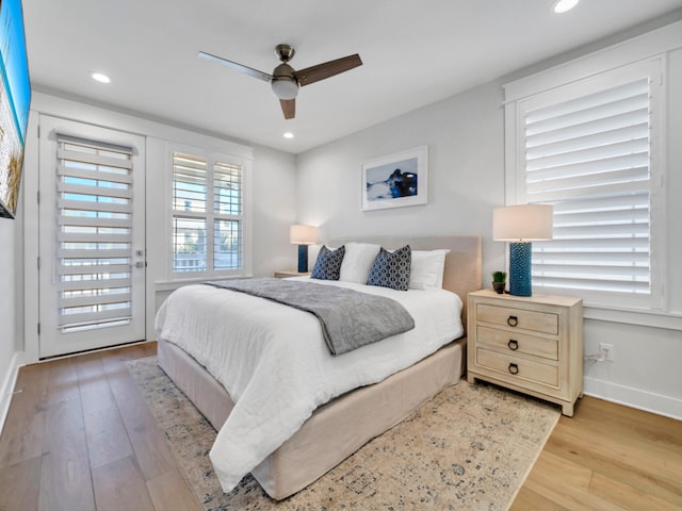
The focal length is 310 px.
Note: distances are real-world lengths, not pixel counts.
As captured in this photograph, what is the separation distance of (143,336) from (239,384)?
2.68 meters

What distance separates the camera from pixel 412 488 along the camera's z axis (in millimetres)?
1423

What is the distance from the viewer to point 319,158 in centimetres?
463

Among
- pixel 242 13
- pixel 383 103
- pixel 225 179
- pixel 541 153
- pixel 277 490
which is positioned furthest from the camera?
pixel 225 179

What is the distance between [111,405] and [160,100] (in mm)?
2903

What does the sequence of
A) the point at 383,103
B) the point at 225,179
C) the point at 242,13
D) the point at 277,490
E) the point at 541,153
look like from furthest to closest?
the point at 225,179 > the point at 383,103 > the point at 541,153 > the point at 242,13 > the point at 277,490

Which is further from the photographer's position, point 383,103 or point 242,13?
point 383,103

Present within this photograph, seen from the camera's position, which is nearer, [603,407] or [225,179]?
[603,407]

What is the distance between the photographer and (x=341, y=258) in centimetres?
343

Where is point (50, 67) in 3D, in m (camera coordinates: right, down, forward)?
(-2.50, -1.62, 2.65)

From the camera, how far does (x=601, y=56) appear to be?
2248 mm

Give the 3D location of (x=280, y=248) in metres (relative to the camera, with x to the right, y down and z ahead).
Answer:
(-0.95, -0.11, 4.85)

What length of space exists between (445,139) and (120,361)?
153 inches

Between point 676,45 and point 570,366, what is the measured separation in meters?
2.18

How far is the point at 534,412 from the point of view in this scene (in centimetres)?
207

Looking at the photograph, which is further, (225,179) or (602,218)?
(225,179)

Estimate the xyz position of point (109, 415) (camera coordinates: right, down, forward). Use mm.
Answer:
(-1523, 1054, 2023)

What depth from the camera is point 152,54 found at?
2447 mm

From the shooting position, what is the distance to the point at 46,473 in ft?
4.95

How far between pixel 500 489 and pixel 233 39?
3.18 m

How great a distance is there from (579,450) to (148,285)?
407 cm

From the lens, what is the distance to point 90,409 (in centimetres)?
210

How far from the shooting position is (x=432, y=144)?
327 centimetres
